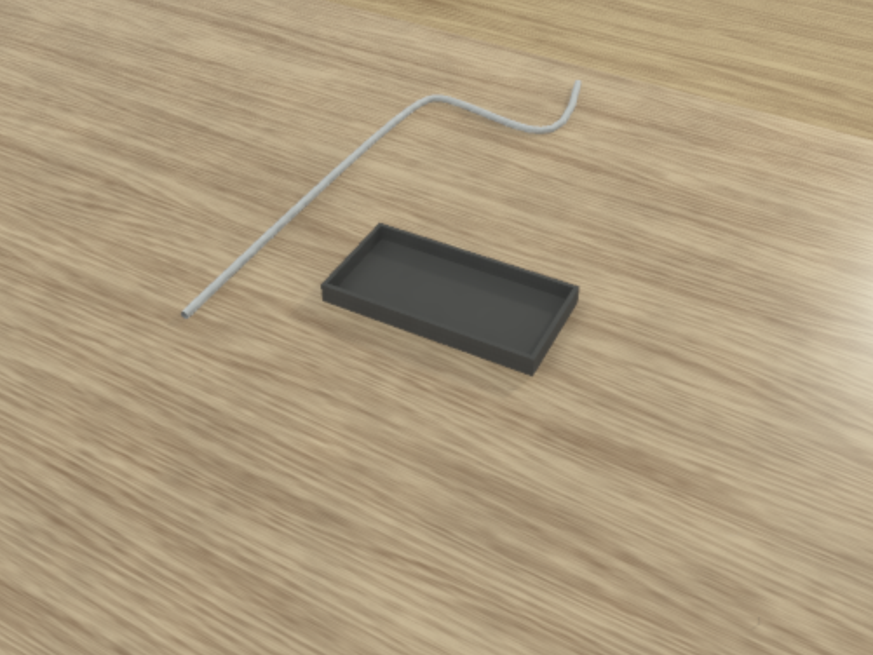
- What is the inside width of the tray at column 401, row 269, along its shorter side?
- Around 0.060m
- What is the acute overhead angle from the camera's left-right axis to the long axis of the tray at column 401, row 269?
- Around 28 degrees
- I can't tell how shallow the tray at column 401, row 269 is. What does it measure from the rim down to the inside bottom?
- Around 0.010m
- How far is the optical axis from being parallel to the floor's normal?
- Around 46 degrees
